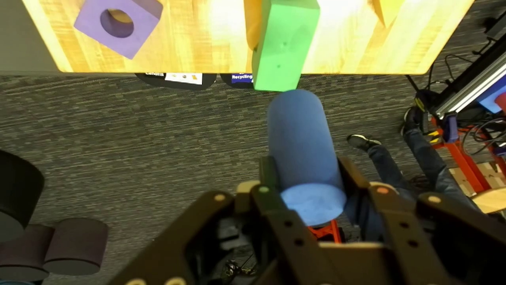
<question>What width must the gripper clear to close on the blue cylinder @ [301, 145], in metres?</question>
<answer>Looks like 0.034 m.</answer>
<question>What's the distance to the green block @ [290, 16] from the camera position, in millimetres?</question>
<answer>About 203 mm from the camera.</answer>
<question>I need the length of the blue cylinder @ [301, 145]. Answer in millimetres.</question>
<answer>It measures roughly 82 mm.</answer>
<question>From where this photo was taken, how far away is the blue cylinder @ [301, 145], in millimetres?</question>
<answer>It's roughly 155 mm from the lens.</answer>
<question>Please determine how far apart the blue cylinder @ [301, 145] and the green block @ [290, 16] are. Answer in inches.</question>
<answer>My estimate is 4.0 in.</answer>
